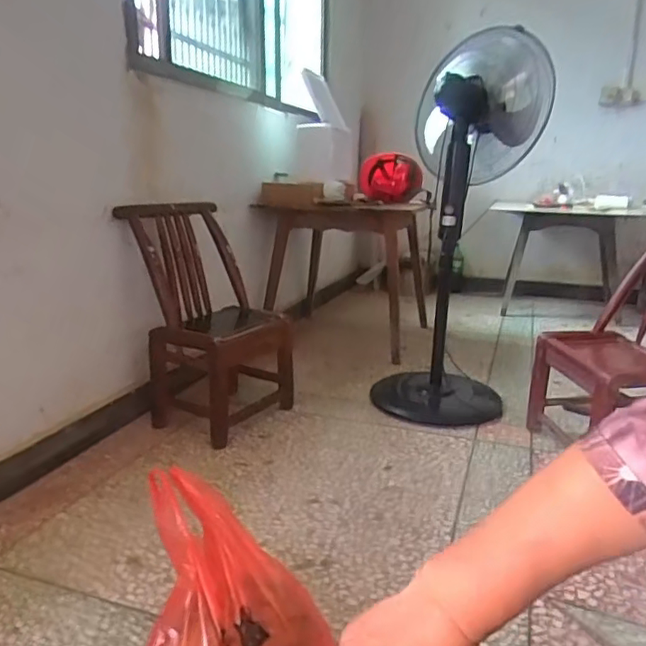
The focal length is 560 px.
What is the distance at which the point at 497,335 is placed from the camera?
252.5cm

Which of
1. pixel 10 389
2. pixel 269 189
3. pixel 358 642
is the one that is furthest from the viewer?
pixel 269 189

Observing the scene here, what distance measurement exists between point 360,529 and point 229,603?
0.519 meters

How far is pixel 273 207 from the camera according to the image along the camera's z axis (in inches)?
80.14

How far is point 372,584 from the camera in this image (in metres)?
1.037

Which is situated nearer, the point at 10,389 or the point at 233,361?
the point at 10,389

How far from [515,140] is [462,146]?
0.534 ft

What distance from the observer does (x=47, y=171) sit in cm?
133.1

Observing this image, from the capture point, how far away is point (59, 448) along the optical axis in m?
1.455

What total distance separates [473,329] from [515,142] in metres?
1.056

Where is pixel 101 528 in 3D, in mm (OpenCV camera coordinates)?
(-469, 435, 1196)

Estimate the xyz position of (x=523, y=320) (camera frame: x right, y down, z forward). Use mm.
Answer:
(978, -12, 2757)

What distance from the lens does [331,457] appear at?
149.8 cm

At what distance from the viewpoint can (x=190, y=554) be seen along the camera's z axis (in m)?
0.754

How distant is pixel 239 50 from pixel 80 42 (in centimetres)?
94.2

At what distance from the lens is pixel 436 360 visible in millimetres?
1871

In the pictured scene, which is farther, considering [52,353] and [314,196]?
[314,196]

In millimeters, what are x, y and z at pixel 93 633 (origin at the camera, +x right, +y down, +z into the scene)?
(-377, 510, 927)

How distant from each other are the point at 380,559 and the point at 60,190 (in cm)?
110.7

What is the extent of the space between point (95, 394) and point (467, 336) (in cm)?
154.7

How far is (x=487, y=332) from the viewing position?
2.533 m

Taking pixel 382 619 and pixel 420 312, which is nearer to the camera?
pixel 382 619

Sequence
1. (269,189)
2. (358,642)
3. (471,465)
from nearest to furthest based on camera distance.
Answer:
(358,642) < (471,465) < (269,189)
